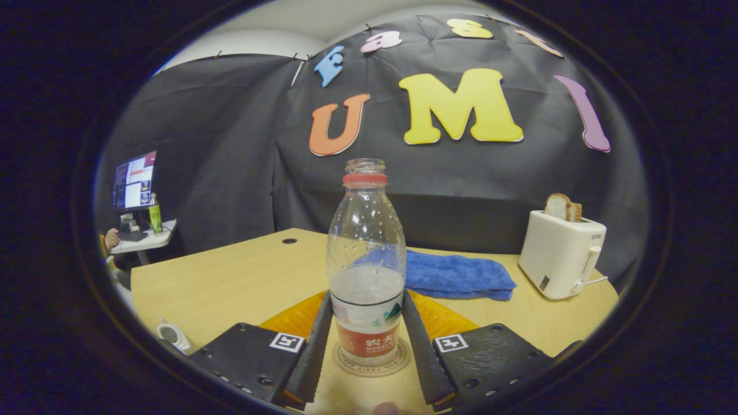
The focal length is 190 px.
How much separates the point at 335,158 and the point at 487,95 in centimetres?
62.0

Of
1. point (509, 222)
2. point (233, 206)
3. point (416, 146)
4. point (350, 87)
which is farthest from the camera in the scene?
point (233, 206)

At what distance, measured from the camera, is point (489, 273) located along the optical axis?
0.307m

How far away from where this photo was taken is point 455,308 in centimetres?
25.2

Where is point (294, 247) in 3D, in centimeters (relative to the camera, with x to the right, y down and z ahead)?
(-25.4, 13.6, 56.7)

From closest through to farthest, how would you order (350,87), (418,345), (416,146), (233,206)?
(418,345) → (416,146) → (350,87) → (233,206)

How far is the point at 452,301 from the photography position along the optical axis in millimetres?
273

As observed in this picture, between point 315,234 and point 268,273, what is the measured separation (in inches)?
15.14

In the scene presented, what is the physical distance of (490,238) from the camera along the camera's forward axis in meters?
0.437

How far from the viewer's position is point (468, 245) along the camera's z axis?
0.479 metres

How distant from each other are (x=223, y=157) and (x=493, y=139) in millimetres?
1202

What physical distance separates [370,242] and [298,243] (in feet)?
1.904

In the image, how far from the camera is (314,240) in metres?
0.658

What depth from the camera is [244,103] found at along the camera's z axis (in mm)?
749

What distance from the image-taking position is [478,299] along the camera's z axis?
0.263m

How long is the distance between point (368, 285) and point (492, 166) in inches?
18.73

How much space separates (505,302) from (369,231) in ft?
1.080

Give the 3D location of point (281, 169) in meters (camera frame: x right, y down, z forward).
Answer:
(-0.498, -0.267, 0.923)

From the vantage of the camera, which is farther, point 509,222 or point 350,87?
point 350,87

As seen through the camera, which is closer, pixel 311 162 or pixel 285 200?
pixel 311 162

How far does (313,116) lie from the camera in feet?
2.589

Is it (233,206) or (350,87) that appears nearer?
(350,87)

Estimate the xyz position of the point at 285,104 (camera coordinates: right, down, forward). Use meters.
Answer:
(-0.571, -0.823, 0.941)
